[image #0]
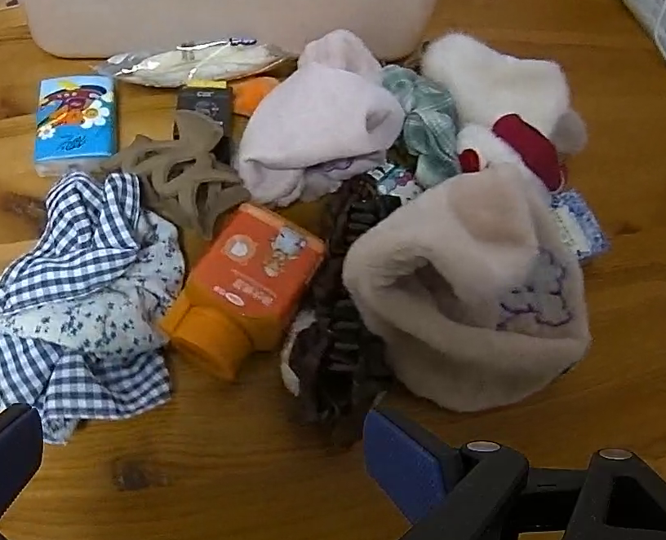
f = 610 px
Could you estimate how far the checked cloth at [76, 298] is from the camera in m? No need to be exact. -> 0.31
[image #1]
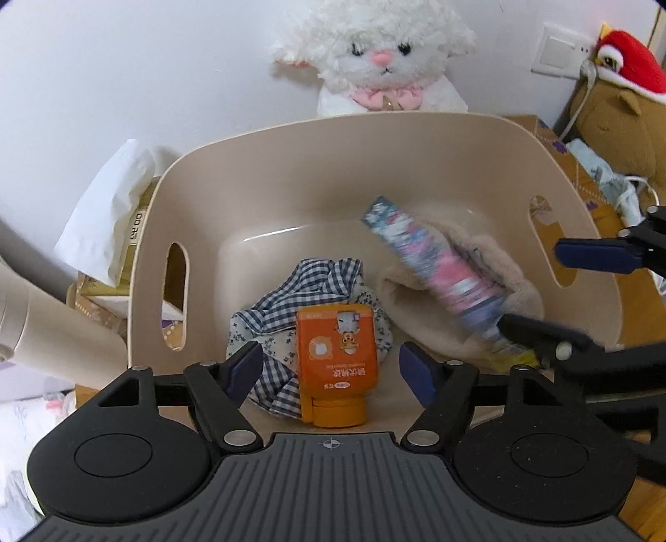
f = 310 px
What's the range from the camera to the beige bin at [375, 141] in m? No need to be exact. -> 0.21
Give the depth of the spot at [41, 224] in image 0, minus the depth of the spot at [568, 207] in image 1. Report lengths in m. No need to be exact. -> 0.18
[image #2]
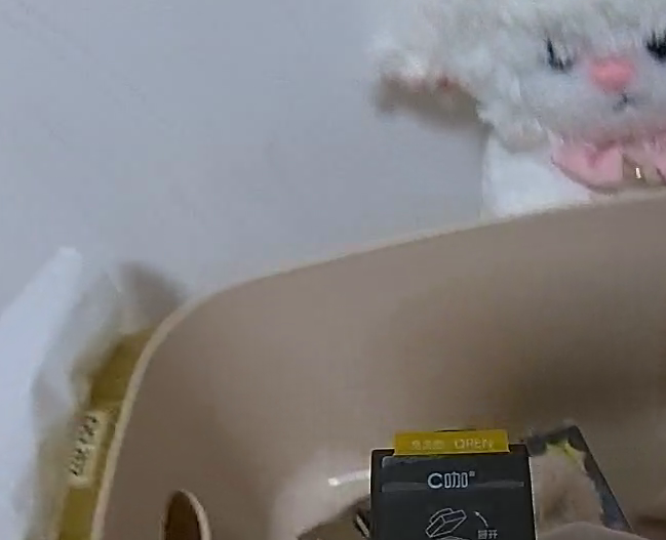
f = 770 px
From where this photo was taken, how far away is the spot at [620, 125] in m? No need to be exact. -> 0.24
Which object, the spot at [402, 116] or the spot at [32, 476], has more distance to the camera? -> spot at [402, 116]
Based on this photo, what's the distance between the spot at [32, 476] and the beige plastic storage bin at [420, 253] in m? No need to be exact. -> 0.16
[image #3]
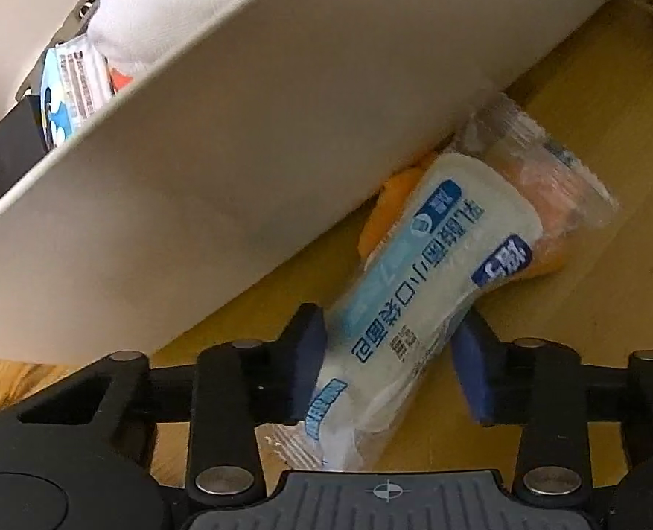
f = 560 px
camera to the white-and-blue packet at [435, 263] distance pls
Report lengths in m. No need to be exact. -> 0.15
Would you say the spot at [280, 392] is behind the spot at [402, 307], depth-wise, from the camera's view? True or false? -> false
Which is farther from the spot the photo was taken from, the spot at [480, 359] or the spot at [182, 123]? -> spot at [480, 359]
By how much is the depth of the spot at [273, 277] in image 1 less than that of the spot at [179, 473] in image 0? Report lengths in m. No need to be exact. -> 0.04
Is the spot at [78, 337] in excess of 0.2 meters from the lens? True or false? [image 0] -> true
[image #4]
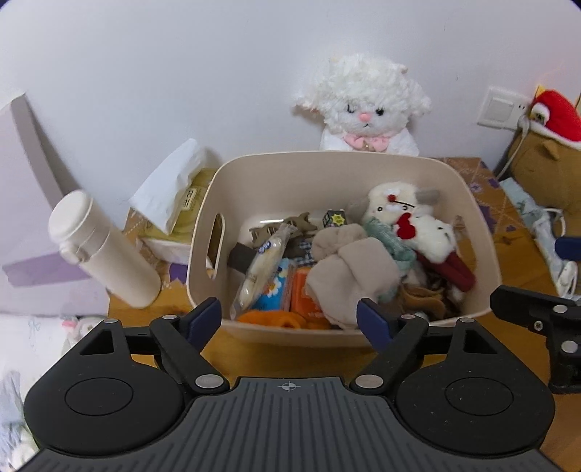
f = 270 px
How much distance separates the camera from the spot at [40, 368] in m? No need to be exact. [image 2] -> 0.28
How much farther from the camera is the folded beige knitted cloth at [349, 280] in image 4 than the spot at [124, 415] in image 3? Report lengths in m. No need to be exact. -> 0.16
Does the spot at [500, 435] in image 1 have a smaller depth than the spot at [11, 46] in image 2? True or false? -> true
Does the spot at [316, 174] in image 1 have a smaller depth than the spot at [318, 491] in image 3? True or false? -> false
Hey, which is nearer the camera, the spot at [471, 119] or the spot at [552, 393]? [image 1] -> spot at [552, 393]
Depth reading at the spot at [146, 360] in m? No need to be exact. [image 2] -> 0.25
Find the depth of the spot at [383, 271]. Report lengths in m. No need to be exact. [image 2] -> 0.26
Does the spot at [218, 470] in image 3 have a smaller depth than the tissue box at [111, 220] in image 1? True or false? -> true
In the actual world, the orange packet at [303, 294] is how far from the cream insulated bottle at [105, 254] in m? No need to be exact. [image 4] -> 0.21
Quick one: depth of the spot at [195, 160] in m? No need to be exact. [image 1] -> 0.19
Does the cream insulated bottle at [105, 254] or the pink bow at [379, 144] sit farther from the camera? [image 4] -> pink bow
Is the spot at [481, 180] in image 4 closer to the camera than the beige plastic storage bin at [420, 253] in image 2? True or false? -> false
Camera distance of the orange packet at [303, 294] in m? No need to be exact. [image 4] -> 0.28
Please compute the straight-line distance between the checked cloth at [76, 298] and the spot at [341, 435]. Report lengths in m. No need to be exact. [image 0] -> 0.16
